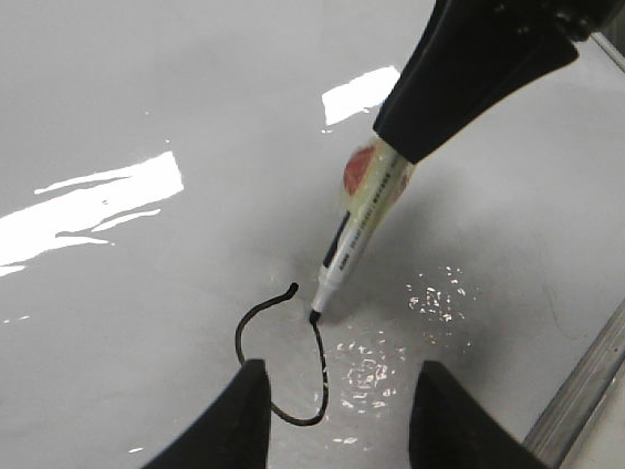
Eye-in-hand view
Input: What advance is still needed to bring the fingertips level with the tray at (606,458)? (in cm)
Output: Around 27.4 centimetres to go.
Input: What advance is still needed to bring the fingertips level with the marker at (357,232)? (in cm)
Output: Around 13.2 centimetres to go.
Input: How far do I shift left or right to line up with the tray at (606,458)? (in cm)
Output: That's 22.9 centimetres to the right.
